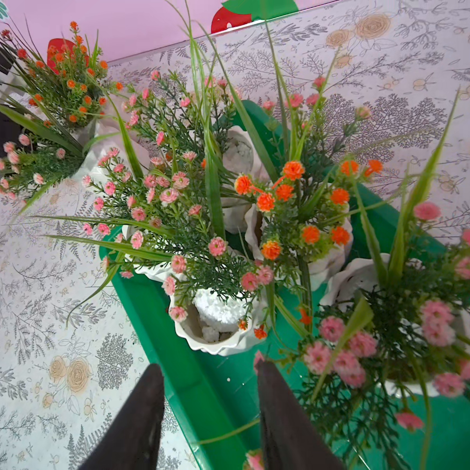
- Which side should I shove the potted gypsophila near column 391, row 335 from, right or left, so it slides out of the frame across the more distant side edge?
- right
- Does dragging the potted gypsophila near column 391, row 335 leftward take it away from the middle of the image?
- no
